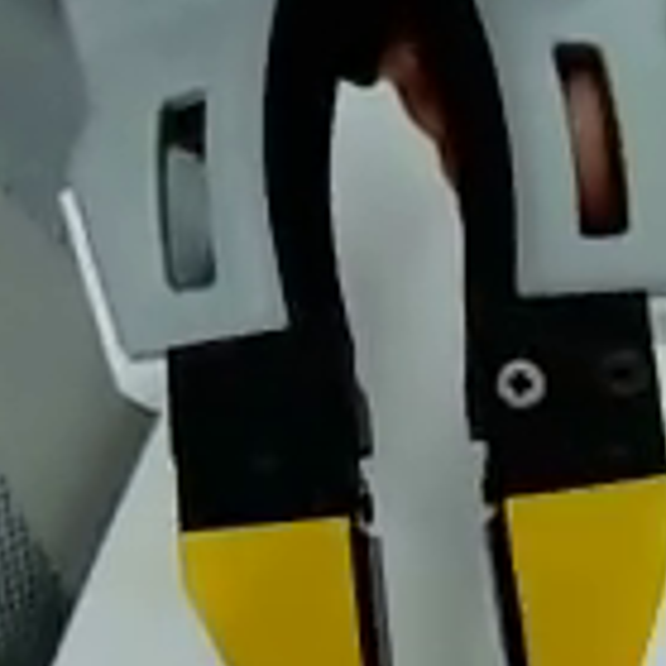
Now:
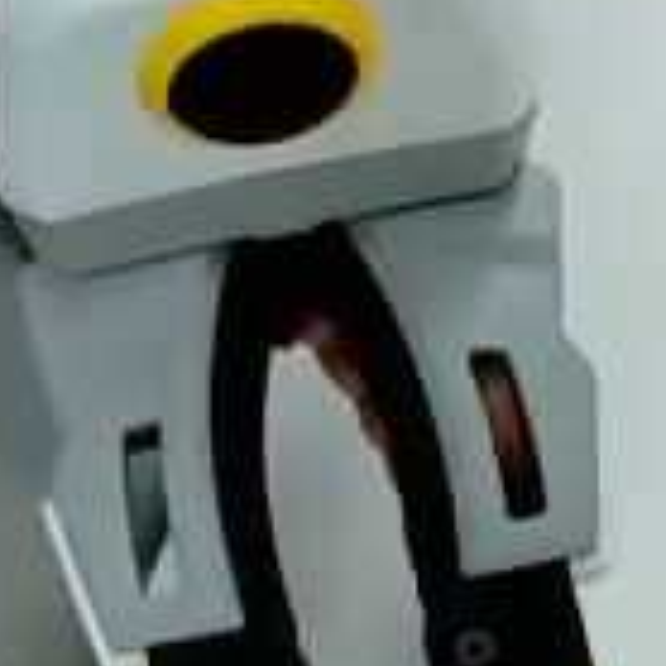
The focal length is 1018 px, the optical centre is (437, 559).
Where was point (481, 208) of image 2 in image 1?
out of view
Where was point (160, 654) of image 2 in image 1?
[185, 359]
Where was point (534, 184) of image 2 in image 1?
out of view
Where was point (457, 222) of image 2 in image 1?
out of view
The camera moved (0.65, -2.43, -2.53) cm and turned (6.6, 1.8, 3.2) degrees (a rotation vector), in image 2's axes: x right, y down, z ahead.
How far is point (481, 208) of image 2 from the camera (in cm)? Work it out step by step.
In image 1: out of view, so can't triangulate
Depth ≈ 14.7 cm
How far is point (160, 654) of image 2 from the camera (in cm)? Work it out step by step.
In image 1: (185, 359)
Lens distortion: too large to triangulate
Depth ≈ 14.6 cm
